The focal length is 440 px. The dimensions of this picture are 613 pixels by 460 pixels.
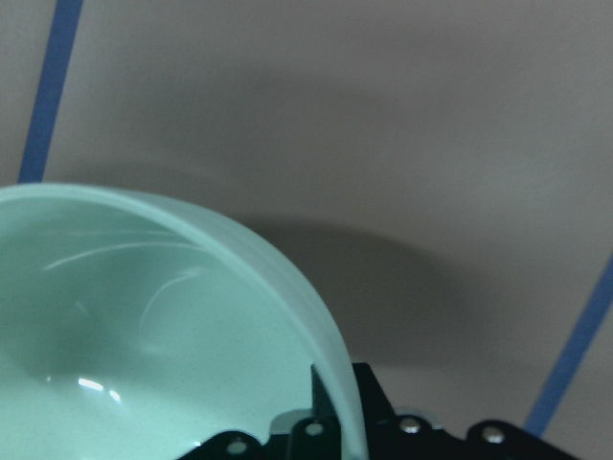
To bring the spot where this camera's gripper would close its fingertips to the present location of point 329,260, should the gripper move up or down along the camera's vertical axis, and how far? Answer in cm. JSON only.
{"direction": "up", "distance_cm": 4.5}

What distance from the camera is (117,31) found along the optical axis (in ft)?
0.594

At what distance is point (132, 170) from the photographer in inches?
7.54

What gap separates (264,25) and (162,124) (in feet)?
0.192

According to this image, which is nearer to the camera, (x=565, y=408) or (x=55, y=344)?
(x=55, y=344)

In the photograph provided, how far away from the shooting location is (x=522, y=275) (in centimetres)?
19.5

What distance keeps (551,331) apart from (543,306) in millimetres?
12

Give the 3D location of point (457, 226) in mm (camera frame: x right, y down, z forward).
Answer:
(64, -2, 192)

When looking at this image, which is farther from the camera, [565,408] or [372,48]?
[565,408]

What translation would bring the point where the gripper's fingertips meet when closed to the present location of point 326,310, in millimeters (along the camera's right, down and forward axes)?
(-6, -28, 4)

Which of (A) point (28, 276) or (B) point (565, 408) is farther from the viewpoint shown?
(B) point (565, 408)

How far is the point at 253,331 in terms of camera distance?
183 millimetres

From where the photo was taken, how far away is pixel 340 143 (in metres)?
0.186

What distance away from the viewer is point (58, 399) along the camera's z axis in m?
0.179

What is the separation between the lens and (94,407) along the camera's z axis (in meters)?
0.182

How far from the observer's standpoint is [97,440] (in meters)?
0.179

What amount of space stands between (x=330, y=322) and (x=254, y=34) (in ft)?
0.387

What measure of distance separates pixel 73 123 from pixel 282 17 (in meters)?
0.098

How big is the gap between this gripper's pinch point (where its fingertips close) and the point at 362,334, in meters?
0.044

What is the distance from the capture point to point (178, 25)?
18.1 cm

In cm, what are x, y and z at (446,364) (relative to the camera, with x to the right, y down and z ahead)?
(6.3, 6.1, 20.2)

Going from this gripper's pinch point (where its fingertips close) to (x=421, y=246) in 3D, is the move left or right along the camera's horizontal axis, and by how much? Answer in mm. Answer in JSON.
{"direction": "right", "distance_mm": 37}

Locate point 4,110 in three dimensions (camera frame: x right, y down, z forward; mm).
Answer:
(-129, -51, 187)

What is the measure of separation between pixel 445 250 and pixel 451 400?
71 millimetres

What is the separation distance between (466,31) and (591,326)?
0.139 m
